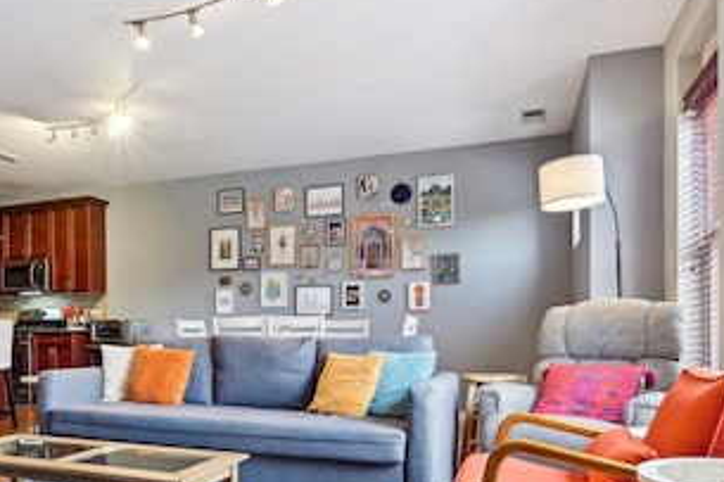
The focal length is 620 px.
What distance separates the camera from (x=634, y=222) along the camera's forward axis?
13.3 feet

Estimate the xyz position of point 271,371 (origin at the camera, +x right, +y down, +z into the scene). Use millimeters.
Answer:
(-543, 774, 3544)

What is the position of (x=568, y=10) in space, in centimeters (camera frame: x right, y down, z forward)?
(100, -113, 364)

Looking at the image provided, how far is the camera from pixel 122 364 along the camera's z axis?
360 centimetres

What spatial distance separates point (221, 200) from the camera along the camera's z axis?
6.41 metres

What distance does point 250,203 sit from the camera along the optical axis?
6.33m

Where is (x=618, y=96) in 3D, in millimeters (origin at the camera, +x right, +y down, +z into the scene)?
(1474, -814, 4220)

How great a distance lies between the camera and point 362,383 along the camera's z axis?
322 cm

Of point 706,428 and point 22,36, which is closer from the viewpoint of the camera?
point 706,428

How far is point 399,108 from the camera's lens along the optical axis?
490cm

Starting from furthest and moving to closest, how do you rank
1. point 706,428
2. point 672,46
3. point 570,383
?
point 672,46 → point 570,383 → point 706,428

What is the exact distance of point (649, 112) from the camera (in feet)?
13.7

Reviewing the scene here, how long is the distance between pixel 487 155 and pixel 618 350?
2876mm

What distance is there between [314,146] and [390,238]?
109cm

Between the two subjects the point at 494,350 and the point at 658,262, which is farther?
the point at 494,350

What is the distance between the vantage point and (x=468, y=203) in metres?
5.85

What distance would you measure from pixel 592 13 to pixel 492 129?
1.85m

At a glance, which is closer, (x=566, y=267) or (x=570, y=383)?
(x=570, y=383)

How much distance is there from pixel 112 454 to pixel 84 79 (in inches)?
108

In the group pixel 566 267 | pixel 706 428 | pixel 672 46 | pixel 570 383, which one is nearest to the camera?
pixel 706 428

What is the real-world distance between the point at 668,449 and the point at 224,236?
520 cm

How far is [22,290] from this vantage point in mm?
6460

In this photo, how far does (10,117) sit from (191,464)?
3634mm
